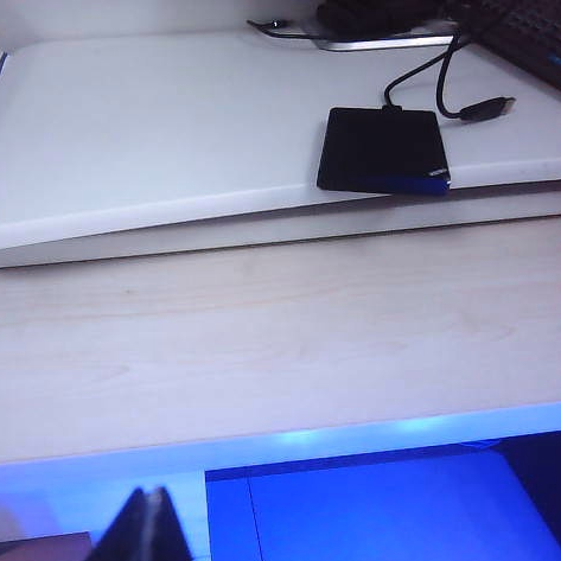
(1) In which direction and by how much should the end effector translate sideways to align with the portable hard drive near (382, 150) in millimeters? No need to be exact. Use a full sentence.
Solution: For the fingers to line up with the portable hard drive near (382, 150), the hand should shift 123 millimeters to the right.
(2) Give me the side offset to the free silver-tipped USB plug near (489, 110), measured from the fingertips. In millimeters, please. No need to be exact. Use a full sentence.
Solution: The left/right gap between the gripper fingers and the free silver-tipped USB plug near (489, 110) measures 225 millimeters to the right.
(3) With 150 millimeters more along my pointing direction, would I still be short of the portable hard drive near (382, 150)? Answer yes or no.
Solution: Yes
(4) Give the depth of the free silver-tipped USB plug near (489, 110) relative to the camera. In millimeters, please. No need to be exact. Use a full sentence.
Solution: In camera coordinates, the free silver-tipped USB plug near (489, 110) has a depth of 420 millimeters.
